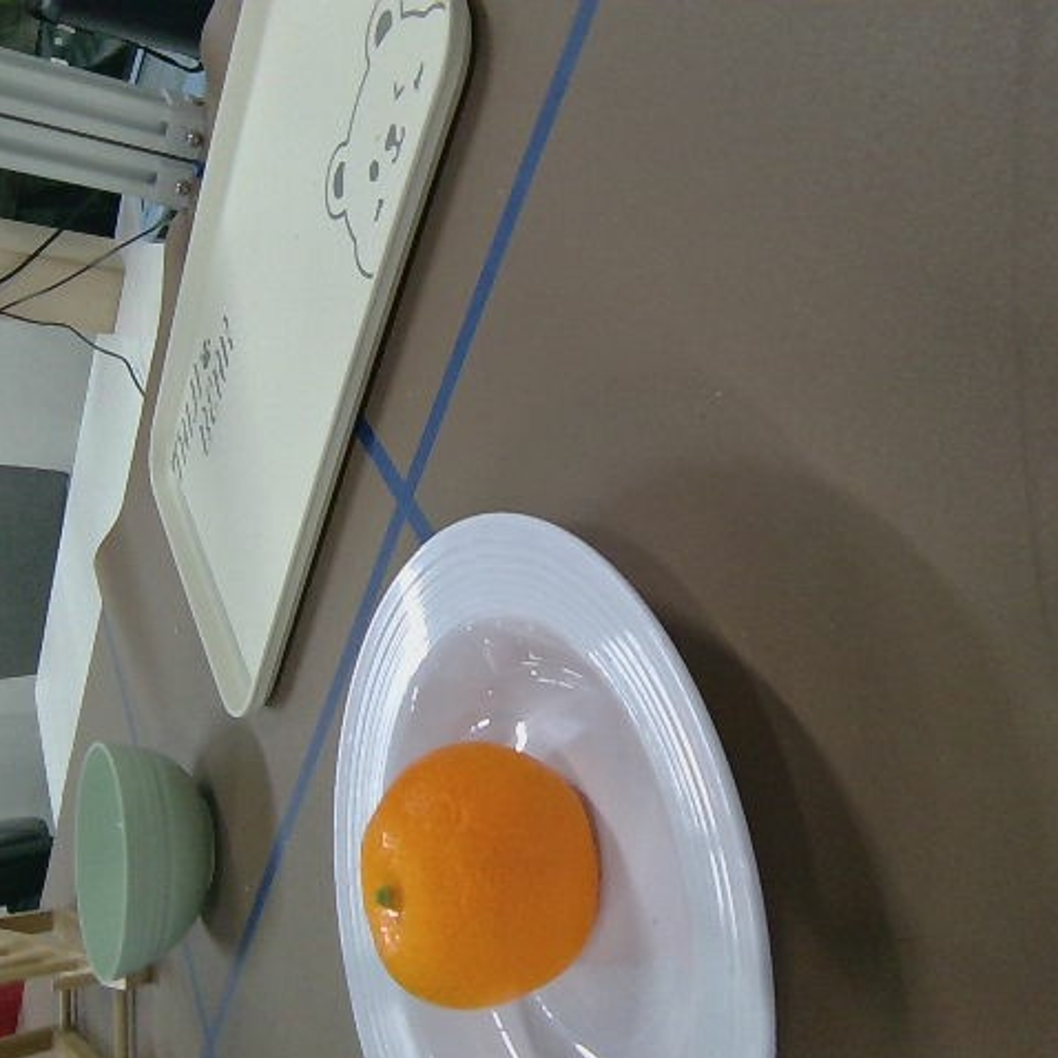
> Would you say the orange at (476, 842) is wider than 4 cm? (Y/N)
Y
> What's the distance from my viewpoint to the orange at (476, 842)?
about 277 mm
